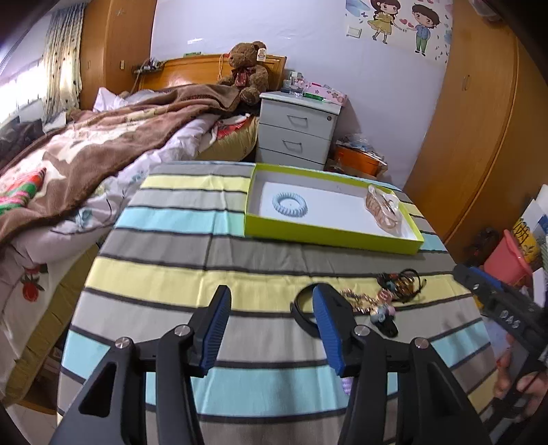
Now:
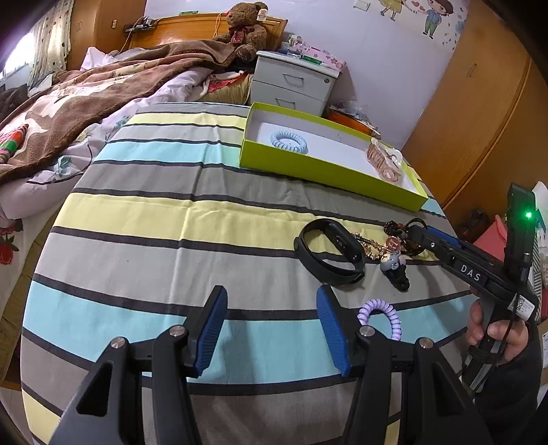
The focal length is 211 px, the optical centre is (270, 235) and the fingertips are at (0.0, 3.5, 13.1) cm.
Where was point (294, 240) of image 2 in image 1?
[290, 304]
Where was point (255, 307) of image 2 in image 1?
[256, 359]
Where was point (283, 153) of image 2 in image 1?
[281, 224]
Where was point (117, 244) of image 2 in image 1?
[145, 307]
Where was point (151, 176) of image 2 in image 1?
[169, 246]
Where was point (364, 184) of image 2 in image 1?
[358, 240]
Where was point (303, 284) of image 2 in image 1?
[297, 341]
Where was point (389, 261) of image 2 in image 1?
[377, 314]
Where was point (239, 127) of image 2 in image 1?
[244, 190]
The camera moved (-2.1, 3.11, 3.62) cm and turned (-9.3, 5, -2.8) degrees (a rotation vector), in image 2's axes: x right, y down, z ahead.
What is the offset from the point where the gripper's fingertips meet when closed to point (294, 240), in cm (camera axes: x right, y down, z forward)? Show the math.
Match in image 1: (290, 304)
Lens distortion: too large to triangulate
Estimated depth ≈ 17.6 cm
Right of the camera = (x - centre x) * depth / focal length = (294 - 270) * 17.6 / 211 = 2.0 cm
Down from the camera = (y - centre y) * depth / focal length = (240 - 235) * 17.6 / 211 = 0.4 cm
Offset = (right, down, depth) - fingertips = (2.0, 0.4, 17.6) - (0.0, 3.5, 13.1) = (2.0, -3.1, 4.5) cm
Between the fingers? no
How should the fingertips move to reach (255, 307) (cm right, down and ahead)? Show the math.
Match in image 1: (256, 359)
Lens distortion: too large to triangulate
Estimated depth ≈ 14.0 cm
Right of the camera ≈ -1.1 cm
Down from the camera ≈ 5.0 cm
Offset = (right, down, depth) - fingertips = (-1.1, 5.0, 14.0) - (0.0, 3.5, 13.1) = (-1.1, 1.5, 0.9) cm
Between the fingers? maybe
